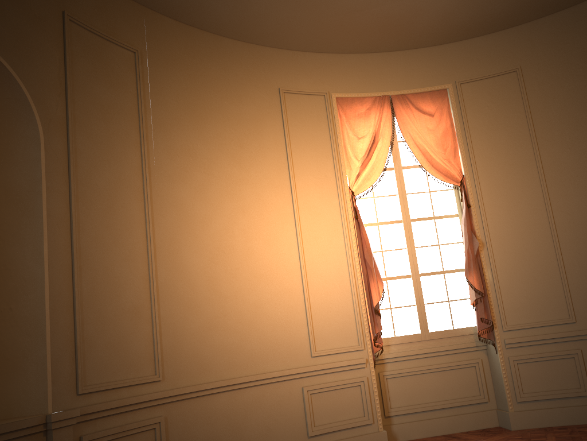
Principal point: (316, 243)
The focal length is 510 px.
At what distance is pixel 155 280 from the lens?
4.06m

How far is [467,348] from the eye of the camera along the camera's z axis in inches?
215

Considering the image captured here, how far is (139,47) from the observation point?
446 centimetres

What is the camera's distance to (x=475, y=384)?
213 inches

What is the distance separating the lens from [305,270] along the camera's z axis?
5062 millimetres

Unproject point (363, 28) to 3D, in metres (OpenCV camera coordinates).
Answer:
(0.49, -2.27, 5.37)

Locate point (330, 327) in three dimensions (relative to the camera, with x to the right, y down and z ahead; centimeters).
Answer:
(13, 83, 505)

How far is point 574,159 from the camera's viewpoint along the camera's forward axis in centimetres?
529

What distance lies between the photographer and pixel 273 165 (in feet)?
17.0

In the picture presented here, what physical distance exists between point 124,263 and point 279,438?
6.80 ft

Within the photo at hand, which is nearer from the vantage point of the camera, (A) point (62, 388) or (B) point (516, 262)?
(A) point (62, 388)

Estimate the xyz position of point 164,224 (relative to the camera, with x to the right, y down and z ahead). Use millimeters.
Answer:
(-1282, -161, 4266)

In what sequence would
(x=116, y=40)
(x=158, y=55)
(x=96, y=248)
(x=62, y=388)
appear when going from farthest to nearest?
(x=158, y=55) > (x=116, y=40) > (x=96, y=248) > (x=62, y=388)

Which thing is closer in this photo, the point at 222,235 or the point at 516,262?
the point at 222,235

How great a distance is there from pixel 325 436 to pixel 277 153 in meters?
2.81

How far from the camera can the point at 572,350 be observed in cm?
505

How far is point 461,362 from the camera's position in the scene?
5425 mm

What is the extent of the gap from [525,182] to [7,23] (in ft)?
15.8

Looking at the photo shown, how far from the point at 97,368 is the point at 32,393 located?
1.43 ft

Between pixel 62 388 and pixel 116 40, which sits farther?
pixel 116 40

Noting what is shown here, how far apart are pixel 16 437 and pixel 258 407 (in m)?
2.03

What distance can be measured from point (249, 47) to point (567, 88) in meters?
3.39

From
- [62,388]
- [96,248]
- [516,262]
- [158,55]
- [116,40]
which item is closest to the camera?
[62,388]
